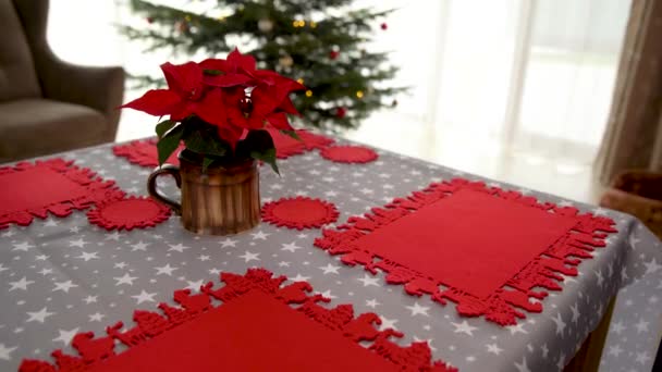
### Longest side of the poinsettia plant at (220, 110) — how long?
0.211 m

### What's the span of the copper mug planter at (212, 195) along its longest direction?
0.148 m

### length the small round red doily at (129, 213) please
0.113 m

